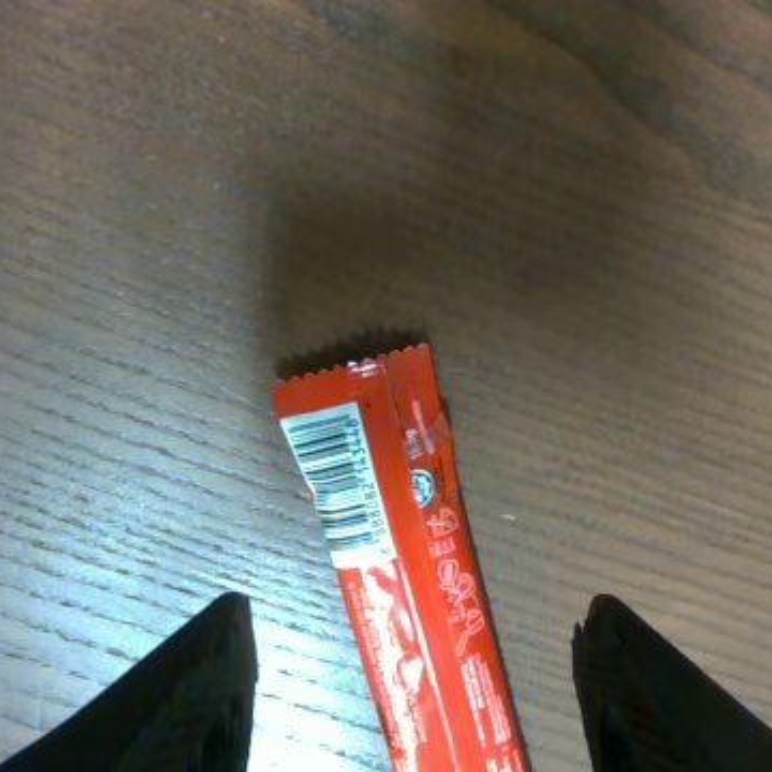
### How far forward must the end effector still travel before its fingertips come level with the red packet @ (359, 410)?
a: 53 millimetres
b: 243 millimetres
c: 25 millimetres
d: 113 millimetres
a

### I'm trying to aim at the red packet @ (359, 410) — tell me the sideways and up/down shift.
9 millimetres left, 6 millimetres up.

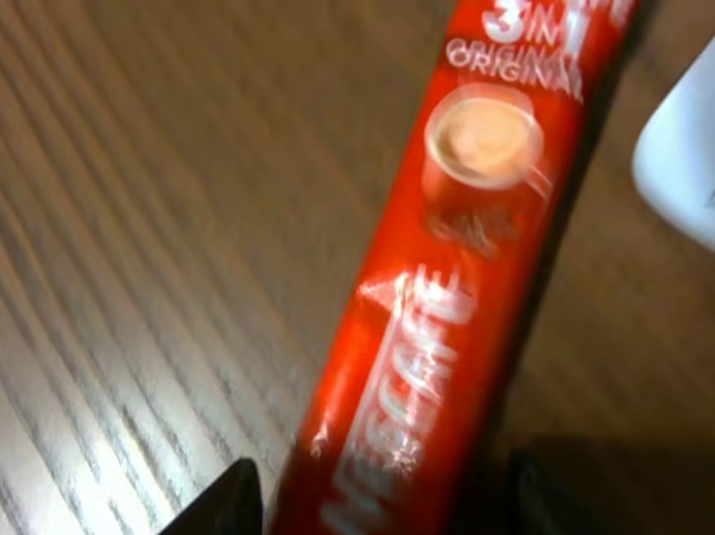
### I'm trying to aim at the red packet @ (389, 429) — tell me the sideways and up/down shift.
3 millimetres right, 17 millimetres up.

